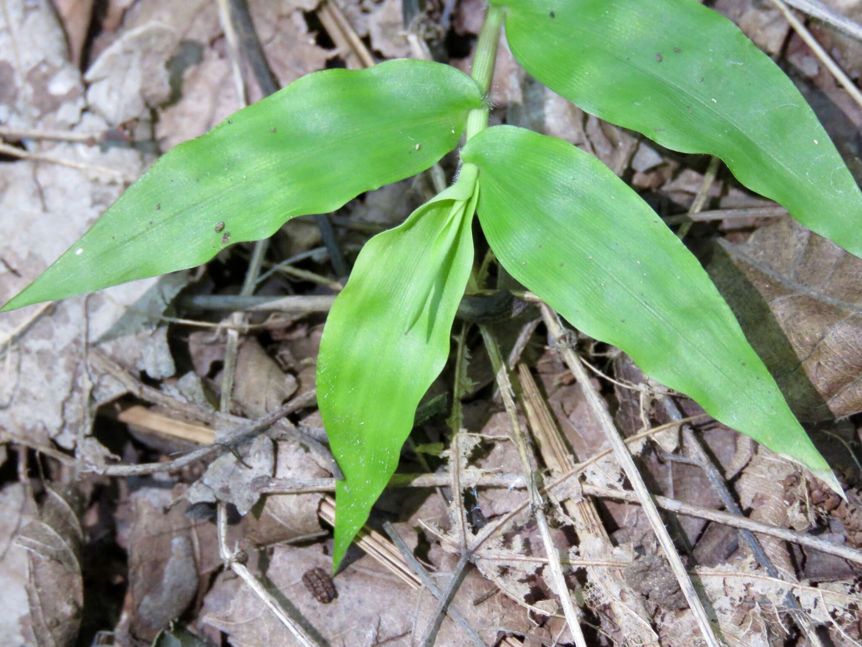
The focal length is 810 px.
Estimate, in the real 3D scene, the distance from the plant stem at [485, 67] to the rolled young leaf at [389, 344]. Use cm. Looks like 4.5 centimeters.
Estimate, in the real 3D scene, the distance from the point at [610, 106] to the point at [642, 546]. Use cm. Looks like 6.3 centimeters.
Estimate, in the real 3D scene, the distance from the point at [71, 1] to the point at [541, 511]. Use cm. Looks like 13.1 centimeters.
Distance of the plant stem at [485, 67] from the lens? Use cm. I'd say 12.1 centimeters.
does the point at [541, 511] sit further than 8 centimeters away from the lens Yes
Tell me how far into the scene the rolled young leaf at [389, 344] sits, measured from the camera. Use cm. Somewhere near 10.9 centimeters.
